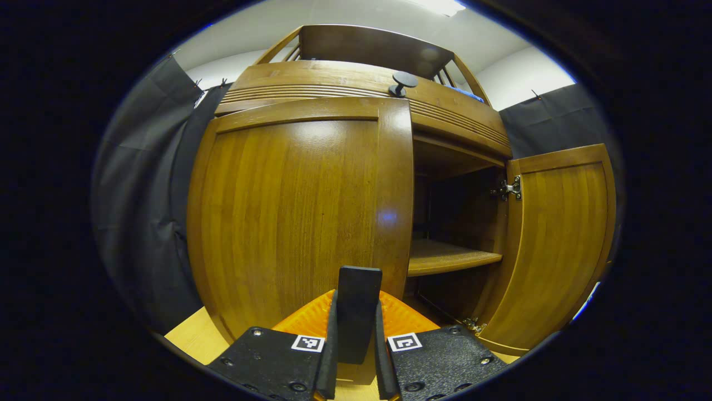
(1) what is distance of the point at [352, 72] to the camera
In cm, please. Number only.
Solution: 22.6
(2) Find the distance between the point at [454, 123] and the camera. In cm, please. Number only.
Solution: 24.2
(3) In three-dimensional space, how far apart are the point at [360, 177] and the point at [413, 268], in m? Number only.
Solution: 0.175
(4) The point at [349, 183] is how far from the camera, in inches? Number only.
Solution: 6.8
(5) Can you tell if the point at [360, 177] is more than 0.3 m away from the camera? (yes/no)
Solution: No
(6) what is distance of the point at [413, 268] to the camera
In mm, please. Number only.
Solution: 239
